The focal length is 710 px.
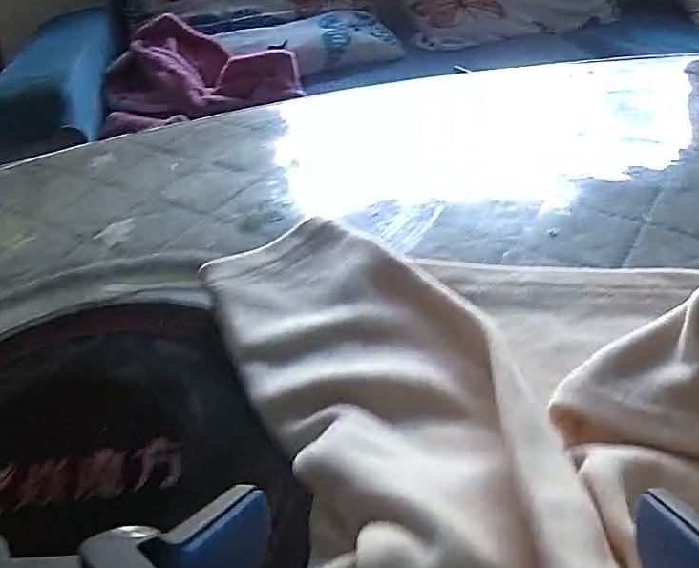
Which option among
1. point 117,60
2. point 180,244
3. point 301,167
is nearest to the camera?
point 180,244

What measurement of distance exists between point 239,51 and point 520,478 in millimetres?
1450

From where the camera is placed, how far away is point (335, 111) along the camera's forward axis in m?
0.518

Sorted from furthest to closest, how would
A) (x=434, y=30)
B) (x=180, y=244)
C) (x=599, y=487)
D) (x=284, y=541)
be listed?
(x=434, y=30) → (x=180, y=244) → (x=284, y=541) → (x=599, y=487)

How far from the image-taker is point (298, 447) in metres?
0.258

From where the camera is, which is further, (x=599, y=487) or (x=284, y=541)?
(x=284, y=541)

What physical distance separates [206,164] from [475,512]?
13.22 inches

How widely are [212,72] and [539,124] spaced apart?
44.18 inches

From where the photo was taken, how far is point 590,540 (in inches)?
6.33

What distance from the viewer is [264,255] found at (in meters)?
0.351

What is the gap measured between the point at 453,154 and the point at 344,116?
105mm

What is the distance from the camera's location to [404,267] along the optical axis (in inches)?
12.00

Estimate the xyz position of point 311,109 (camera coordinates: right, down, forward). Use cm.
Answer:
(-3.0, -13.2, 52.6)

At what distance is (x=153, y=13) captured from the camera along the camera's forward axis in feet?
5.301

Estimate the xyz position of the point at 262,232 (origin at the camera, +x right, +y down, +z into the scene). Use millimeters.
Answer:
(-48, -28, 389)

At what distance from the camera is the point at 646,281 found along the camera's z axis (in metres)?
0.302

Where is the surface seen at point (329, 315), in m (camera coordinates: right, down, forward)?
(-0.008, 0.013, 0.301)

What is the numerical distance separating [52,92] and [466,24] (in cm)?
101.3

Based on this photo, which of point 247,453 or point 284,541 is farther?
point 247,453

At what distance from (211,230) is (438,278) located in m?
0.144

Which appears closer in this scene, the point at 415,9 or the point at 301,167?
the point at 301,167

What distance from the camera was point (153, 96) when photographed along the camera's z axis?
1.361 metres

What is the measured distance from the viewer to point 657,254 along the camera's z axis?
330 millimetres
